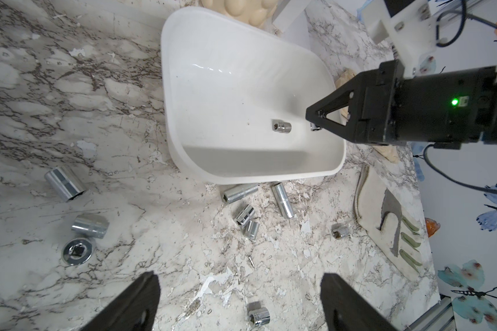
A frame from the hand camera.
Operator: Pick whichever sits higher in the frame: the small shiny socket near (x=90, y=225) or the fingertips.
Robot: The small shiny socket near (x=90, y=225) is higher in the frame.
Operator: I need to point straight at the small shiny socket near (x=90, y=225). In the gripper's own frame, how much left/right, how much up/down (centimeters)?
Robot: It's 12.5cm to the left and 2.4cm down.
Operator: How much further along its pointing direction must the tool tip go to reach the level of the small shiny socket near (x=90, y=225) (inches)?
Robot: Around 2.6in forward.
